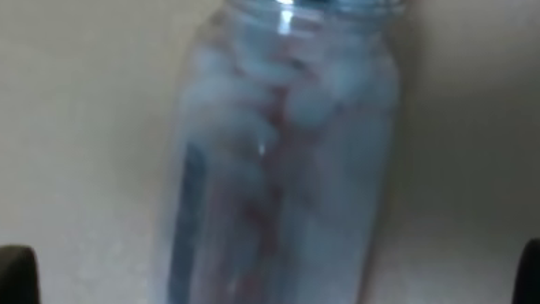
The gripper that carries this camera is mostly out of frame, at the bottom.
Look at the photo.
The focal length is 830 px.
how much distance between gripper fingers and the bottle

0.032m

